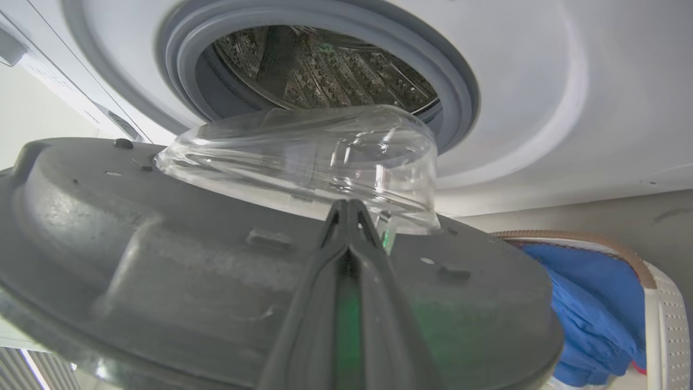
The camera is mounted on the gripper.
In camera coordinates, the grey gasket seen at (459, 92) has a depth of 0.228 m.
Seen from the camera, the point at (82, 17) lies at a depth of 0.188 m.
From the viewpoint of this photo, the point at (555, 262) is 0.378 m away.
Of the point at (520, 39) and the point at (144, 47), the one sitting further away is the point at (144, 47).
